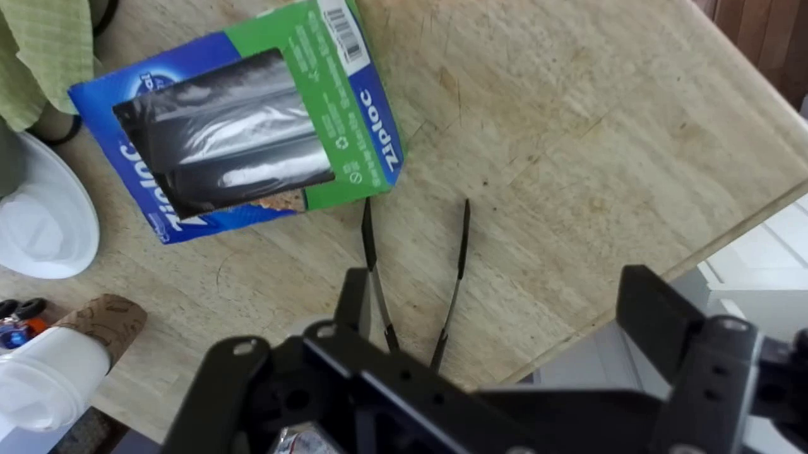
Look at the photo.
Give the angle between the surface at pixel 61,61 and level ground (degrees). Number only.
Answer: 49
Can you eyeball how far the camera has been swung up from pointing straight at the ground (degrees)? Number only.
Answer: 31
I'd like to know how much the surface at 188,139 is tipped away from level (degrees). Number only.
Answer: 2
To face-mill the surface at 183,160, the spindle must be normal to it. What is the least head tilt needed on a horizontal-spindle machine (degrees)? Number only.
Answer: 89
